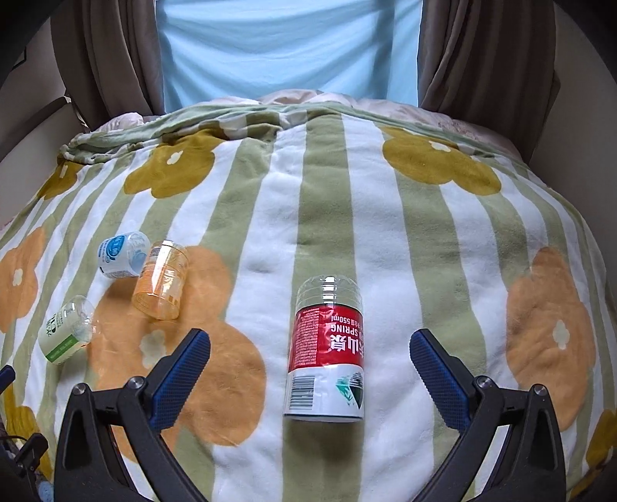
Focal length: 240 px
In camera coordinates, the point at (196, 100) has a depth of 31 in.
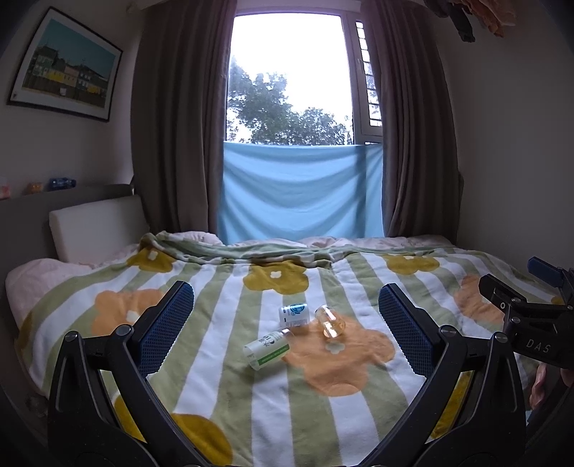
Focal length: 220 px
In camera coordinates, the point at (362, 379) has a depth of 14 in.
